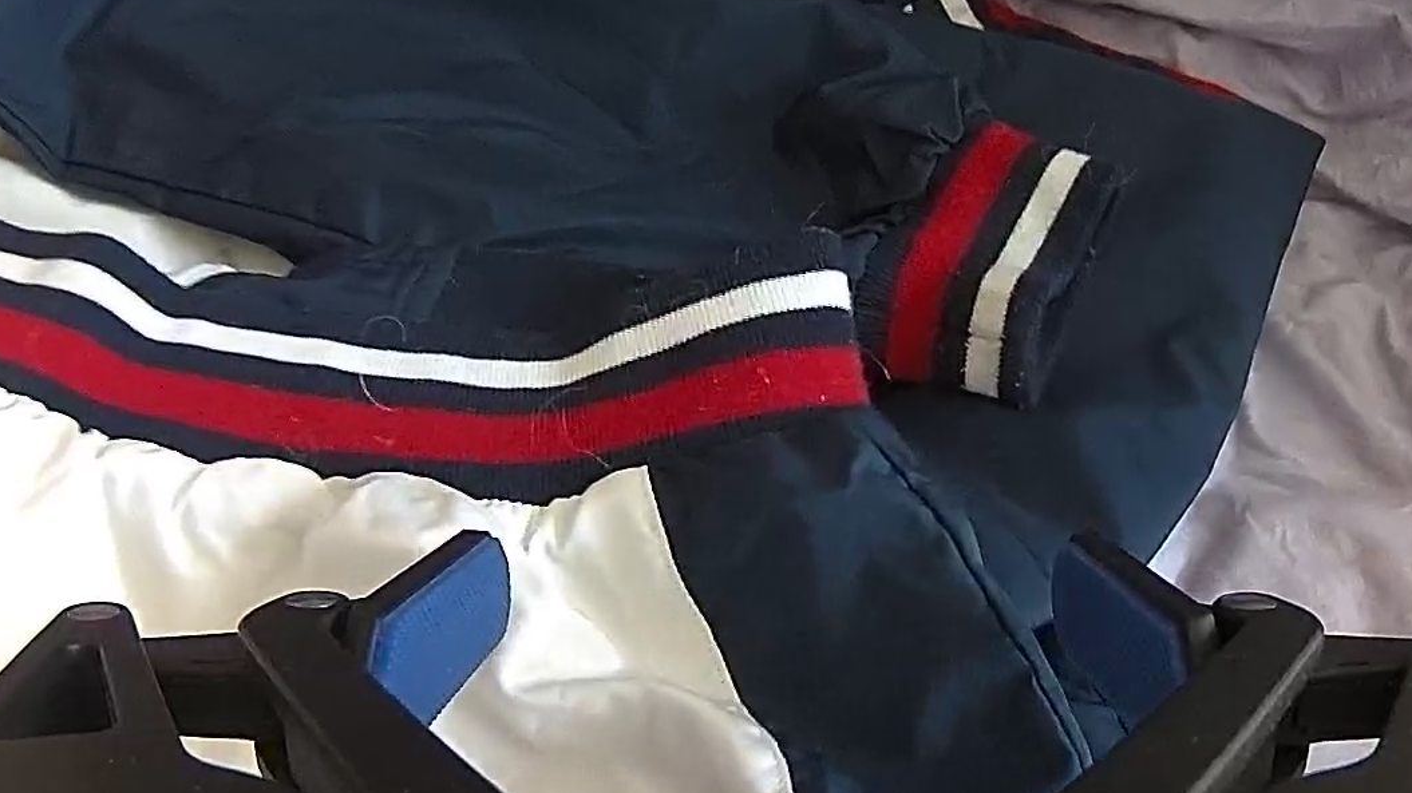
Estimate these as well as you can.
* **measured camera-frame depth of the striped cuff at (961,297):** 24.8 centimetres.
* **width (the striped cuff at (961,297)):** 4.8 centimetres.
